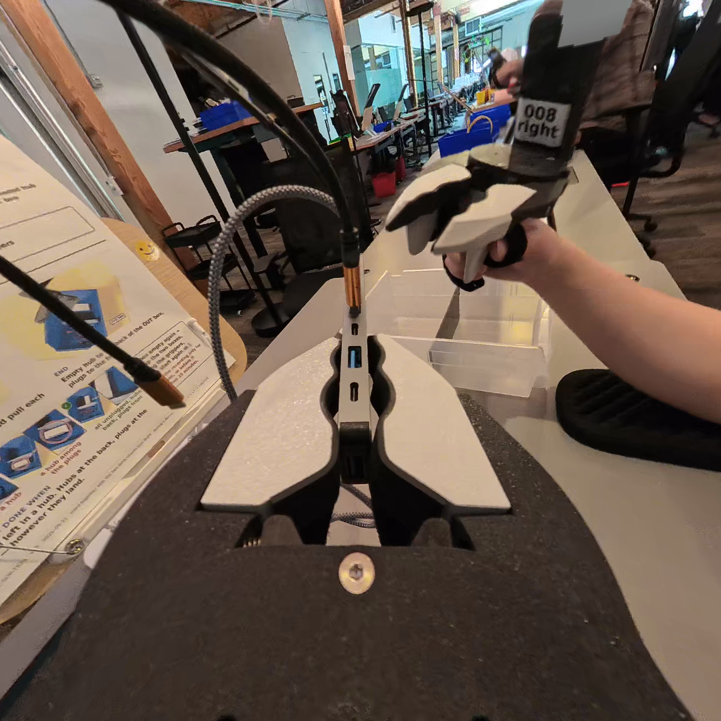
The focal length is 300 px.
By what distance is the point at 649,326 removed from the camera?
286mm

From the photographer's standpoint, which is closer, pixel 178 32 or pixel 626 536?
pixel 178 32

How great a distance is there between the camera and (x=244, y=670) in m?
0.040

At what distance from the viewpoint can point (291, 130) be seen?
3.48 inches

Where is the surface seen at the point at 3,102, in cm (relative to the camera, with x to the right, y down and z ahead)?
(-310.6, -224.1, 262.9)

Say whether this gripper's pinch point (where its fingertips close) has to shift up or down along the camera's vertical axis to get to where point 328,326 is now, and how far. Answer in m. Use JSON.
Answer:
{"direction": "up", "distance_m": 0.071}

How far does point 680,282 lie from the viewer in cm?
156.6

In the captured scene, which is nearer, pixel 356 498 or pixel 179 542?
pixel 179 542

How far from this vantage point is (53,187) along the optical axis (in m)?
0.301

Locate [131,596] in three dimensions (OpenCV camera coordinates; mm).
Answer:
(-37, 38, 49)

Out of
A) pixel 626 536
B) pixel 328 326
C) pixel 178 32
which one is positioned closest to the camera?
pixel 178 32

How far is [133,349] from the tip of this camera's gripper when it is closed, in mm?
303

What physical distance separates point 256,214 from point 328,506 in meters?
3.112

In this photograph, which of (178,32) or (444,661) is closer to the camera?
(444,661)

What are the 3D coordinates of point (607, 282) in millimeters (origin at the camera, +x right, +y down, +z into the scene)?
(236, -75, 290)

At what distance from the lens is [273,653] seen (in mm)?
41

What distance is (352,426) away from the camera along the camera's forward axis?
0.289 ft

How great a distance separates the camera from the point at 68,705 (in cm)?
3.7

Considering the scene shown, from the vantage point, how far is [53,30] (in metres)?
1.885

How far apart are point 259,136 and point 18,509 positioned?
8.107 ft

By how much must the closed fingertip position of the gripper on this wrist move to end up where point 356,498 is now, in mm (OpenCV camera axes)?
(-3, 176, 225)

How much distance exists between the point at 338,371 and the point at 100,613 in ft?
0.286

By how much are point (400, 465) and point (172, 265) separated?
41.5 cm

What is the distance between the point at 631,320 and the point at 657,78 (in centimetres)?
201.1

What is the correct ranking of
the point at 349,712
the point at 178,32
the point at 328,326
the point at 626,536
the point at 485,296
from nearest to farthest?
the point at 349,712 → the point at 178,32 → the point at 626,536 → the point at 485,296 → the point at 328,326

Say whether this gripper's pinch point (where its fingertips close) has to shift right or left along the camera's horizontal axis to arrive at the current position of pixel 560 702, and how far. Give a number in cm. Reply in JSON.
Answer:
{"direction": "right", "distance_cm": 2.6}

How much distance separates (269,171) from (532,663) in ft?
5.960
